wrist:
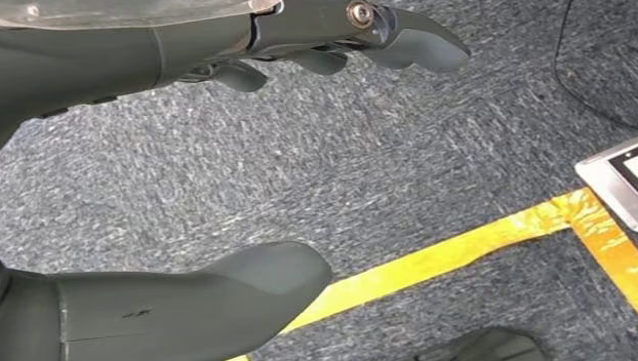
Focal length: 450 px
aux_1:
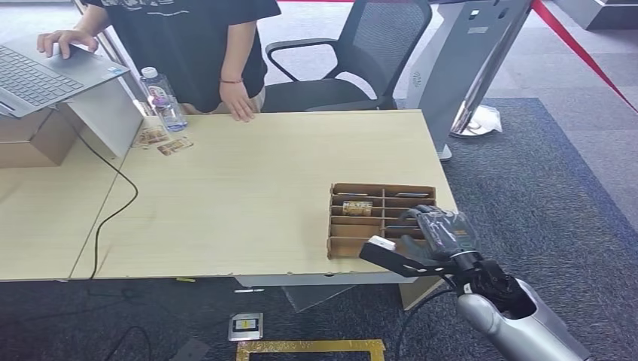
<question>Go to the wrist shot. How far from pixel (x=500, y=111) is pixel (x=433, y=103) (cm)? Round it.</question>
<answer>Approximately 9 cm</answer>
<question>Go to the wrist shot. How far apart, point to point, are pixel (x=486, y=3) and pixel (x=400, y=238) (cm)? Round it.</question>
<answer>Approximately 34 cm</answer>
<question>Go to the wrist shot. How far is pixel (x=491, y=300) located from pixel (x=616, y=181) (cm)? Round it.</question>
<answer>Approximately 21 cm</answer>
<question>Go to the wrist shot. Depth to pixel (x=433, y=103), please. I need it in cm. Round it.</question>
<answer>Approximately 59 cm</answer>
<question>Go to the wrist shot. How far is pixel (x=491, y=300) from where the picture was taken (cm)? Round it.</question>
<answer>Approximately 54 cm</answer>
